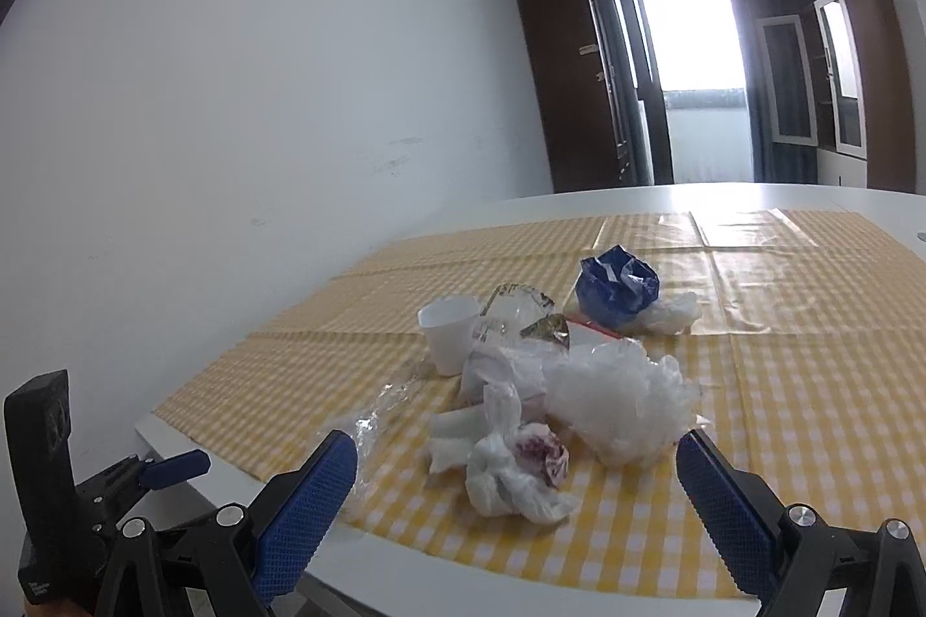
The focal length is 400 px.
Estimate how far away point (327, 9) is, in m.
0.743
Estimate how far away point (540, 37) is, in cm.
198.1
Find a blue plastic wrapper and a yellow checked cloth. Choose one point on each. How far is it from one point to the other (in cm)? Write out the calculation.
Blue plastic wrapper: pixel (618, 284), depth ~ 39.0 cm
Yellow checked cloth: pixel (852, 377), depth ~ 24.8 cm
Difference across the image ~ 20.3 cm
Depth difference = 39.0 - 24.8 = 14.2 cm
Total distance = sqrt(difference across the image**2 + depth difference**2) = sqrt(20.3**2 + 14.2**2) = 24.8 cm
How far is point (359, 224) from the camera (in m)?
0.984
